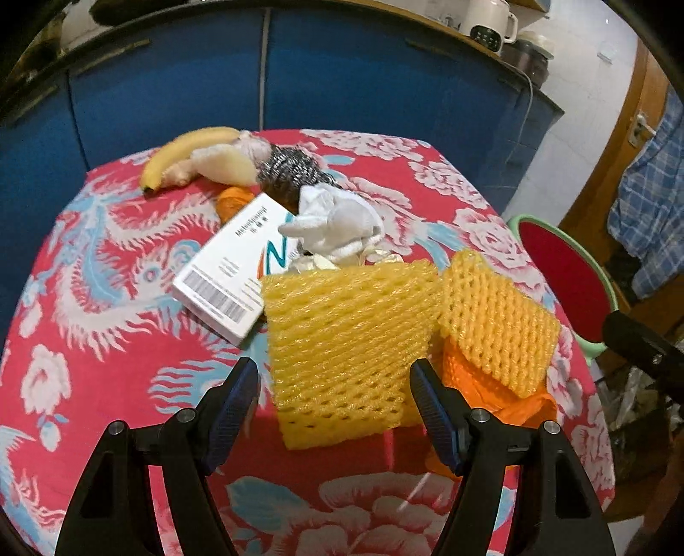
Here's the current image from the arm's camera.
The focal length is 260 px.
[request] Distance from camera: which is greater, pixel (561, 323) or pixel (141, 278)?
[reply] Pixel (561, 323)
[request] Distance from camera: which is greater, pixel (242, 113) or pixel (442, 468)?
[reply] Pixel (242, 113)
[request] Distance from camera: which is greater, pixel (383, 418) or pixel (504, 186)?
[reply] Pixel (504, 186)
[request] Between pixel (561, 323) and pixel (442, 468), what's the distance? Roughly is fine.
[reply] Around 0.19 meters
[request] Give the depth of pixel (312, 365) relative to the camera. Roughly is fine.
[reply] Around 0.10 meters
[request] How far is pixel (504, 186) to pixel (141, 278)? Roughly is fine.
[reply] Around 1.32 meters
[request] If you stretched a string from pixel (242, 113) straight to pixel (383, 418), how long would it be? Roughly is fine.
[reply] Around 0.53 meters
